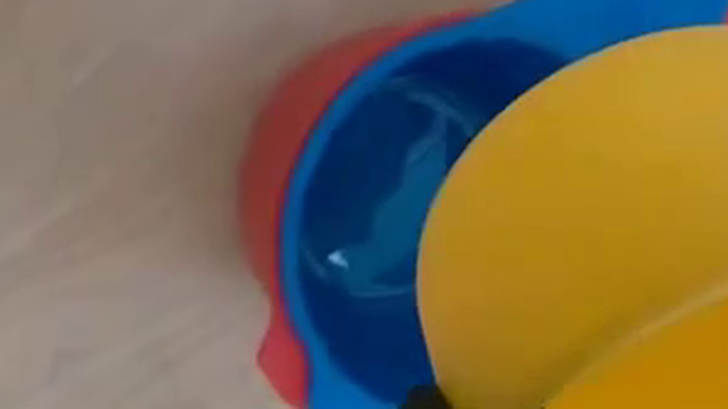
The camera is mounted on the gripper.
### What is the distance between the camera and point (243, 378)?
Approx. 20.3 cm.

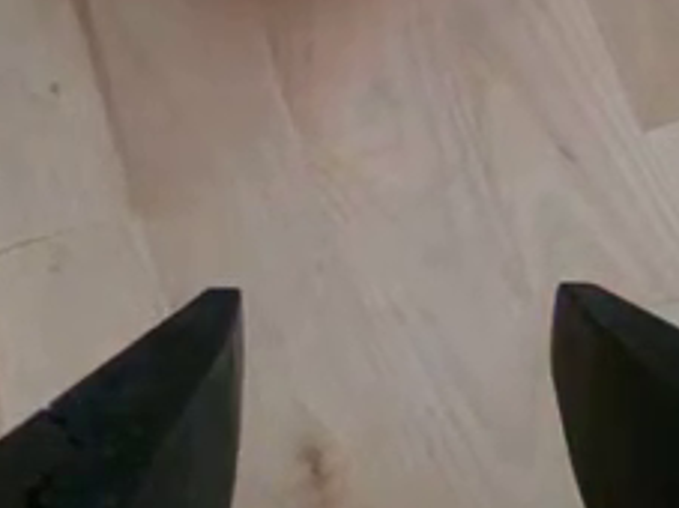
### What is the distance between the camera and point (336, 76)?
Approx. 27.1 cm.

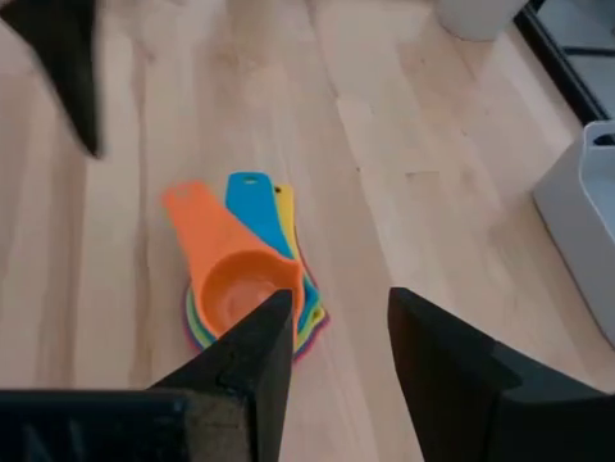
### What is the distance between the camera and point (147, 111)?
Approx. 37.5 cm.

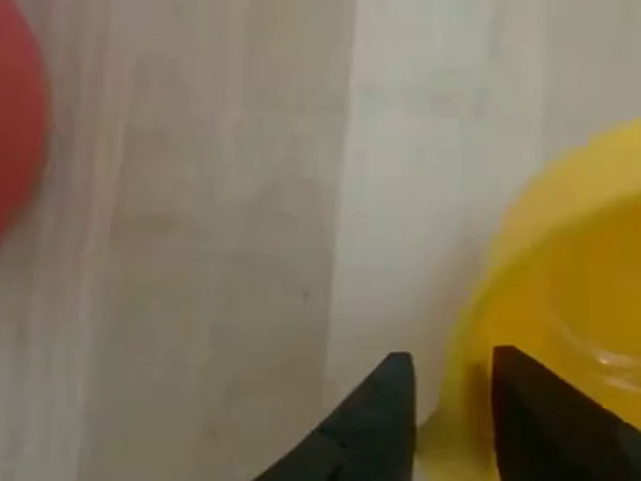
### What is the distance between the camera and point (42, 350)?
Approx. 12.3 cm.

